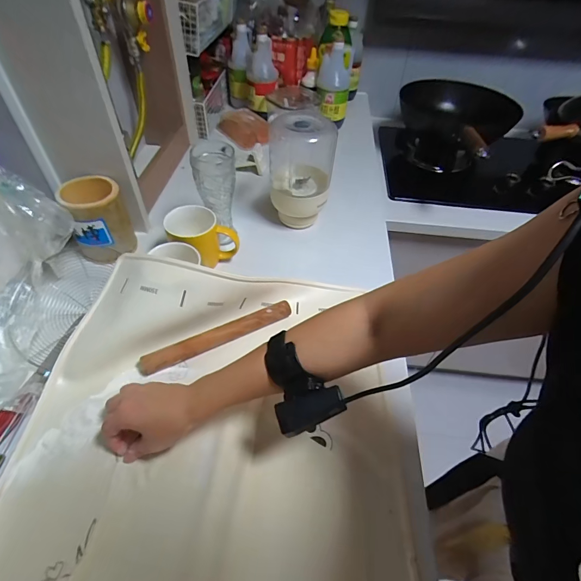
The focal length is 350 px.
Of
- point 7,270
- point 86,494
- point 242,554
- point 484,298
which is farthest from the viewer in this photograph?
point 7,270

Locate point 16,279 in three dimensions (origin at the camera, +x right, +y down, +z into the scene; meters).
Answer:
(-0.398, -0.015, 0.509)

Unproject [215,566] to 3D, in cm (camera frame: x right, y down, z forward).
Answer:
(-7.3, 27.0, 34.3)

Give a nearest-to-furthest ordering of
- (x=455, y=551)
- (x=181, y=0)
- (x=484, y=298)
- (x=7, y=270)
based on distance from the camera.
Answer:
(x=484, y=298)
(x=455, y=551)
(x=7, y=270)
(x=181, y=0)

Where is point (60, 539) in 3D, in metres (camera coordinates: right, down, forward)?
(-0.238, 0.258, 0.363)

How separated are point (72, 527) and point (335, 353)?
1.090ft

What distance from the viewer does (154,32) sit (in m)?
0.701

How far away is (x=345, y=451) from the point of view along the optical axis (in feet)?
1.404

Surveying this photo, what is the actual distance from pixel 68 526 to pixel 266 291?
36.4 centimetres

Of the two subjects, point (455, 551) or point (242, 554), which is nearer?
point (242, 554)

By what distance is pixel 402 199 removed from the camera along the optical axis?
0.930 metres

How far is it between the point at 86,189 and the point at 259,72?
0.633 metres

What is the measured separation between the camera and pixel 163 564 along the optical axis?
0.342 meters

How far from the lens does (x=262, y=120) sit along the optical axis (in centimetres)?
96.3

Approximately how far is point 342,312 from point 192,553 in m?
0.282

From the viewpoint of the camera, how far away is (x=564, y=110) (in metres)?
1.009

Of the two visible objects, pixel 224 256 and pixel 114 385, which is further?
pixel 224 256

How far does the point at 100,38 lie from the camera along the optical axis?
626 millimetres

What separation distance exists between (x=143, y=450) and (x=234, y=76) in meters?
1.029

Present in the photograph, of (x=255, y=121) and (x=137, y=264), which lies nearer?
(x=137, y=264)

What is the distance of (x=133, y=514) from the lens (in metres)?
0.374

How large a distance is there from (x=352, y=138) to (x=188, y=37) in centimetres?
49.5

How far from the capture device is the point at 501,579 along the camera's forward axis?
348mm
